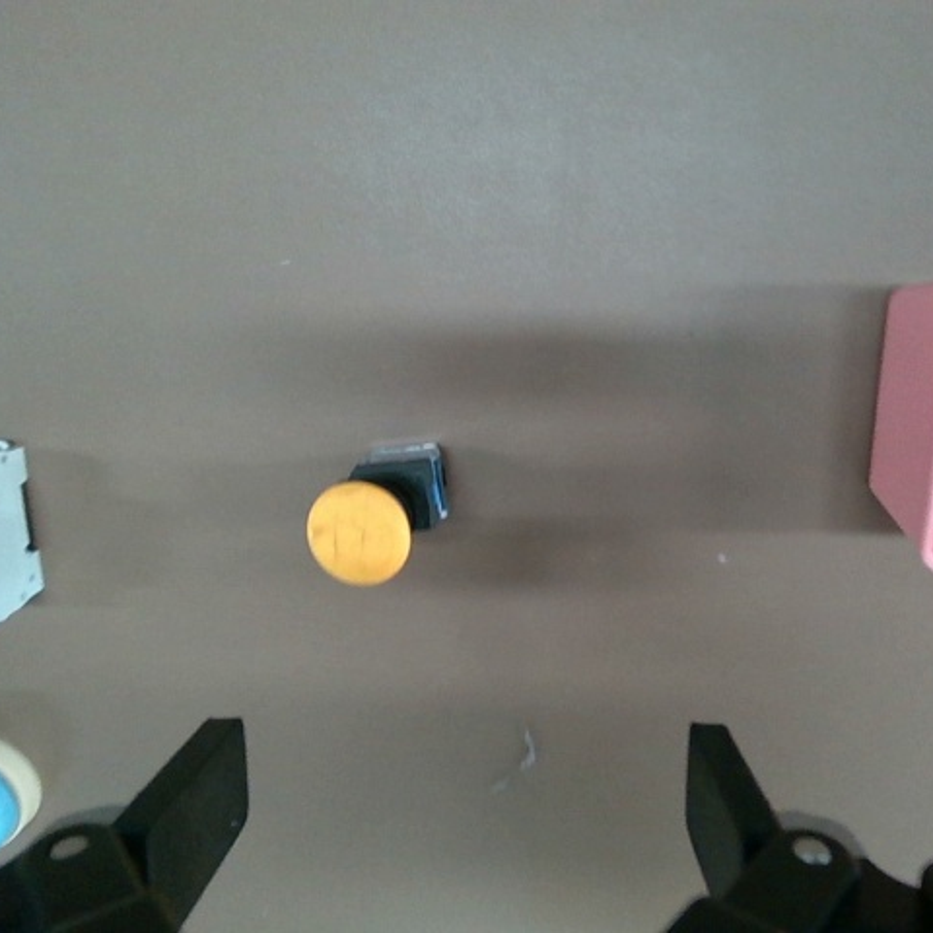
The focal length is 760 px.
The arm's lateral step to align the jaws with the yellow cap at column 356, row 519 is 0.048 m to the left.
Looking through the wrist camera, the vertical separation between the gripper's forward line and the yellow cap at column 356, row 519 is 0.029 m up.
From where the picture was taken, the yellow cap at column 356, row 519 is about 0.271 m away.
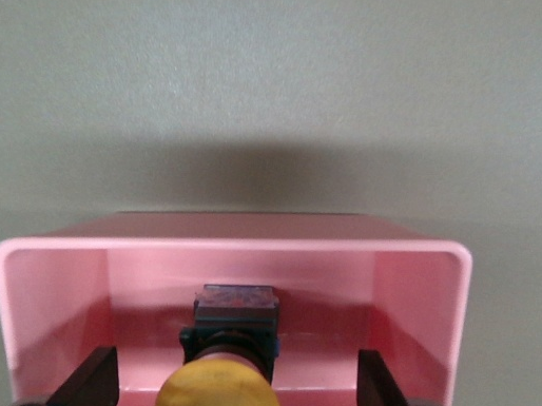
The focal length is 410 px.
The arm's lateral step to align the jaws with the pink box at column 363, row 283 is 0.058 m to the right.
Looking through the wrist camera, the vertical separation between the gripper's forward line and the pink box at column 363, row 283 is 0.020 m up.
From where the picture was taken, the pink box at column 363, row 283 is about 0.201 m away.
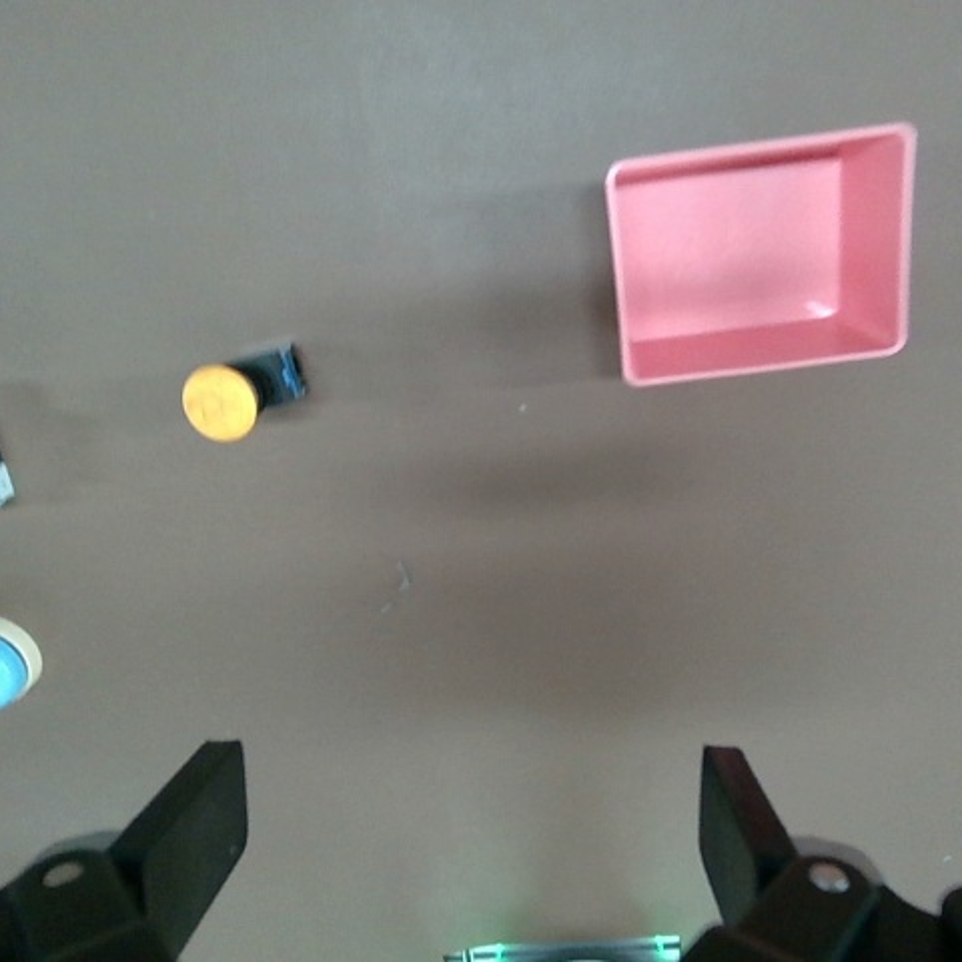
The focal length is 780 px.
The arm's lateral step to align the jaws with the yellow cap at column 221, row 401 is 0.145 m to the left.
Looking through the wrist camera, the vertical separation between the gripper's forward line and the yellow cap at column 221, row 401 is 0.074 m up.
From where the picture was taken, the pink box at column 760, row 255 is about 0.444 m away.
